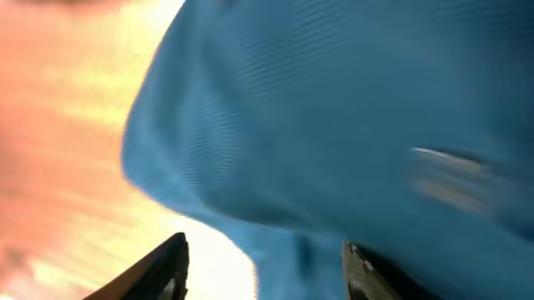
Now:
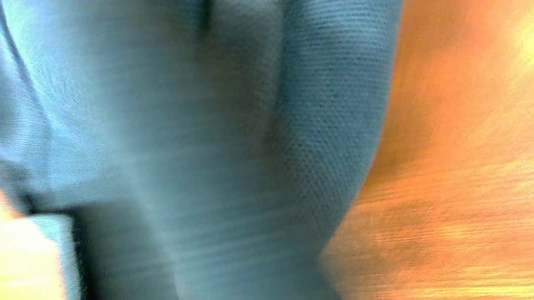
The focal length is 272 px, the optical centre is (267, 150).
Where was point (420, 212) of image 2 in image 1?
out of view
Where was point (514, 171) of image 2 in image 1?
out of view
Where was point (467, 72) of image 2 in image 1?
out of view
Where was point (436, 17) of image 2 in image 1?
out of view
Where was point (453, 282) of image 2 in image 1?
out of view
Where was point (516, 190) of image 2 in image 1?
out of view
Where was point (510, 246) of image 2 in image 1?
out of view
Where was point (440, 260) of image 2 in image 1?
out of view
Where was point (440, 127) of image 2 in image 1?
out of view
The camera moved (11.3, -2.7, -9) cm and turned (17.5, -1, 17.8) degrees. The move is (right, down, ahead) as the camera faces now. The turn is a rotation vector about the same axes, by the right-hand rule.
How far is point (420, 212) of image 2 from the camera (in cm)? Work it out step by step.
In image 1: out of view, so can't triangulate
Estimated depth ≈ 16.2 cm
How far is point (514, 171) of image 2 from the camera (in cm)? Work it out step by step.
In image 1: out of view, so can't triangulate
Estimated depth ≈ 14.3 cm
